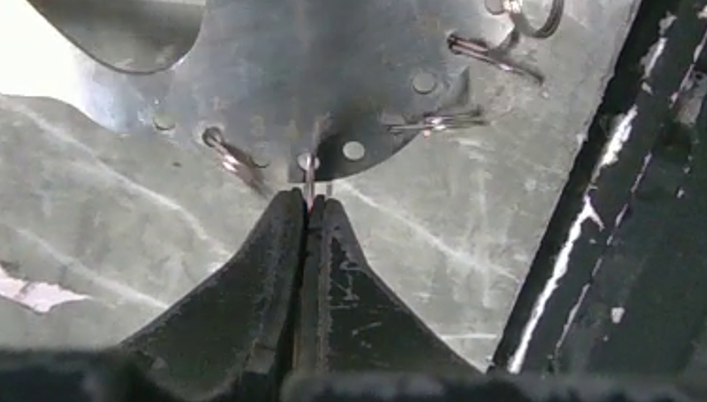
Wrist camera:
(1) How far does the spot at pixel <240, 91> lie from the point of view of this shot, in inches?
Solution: Somewhere near 6 inches.
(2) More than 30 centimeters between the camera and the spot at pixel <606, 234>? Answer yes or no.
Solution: No
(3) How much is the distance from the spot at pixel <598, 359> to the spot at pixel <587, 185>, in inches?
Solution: Roughly 2 inches in a straight line.
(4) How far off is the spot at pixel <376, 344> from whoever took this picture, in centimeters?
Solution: I'd estimate 8 centimeters.
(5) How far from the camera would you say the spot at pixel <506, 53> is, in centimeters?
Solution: The spot at pixel <506, 53> sits about 16 centimeters away.
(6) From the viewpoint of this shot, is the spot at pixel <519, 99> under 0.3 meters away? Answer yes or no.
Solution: Yes
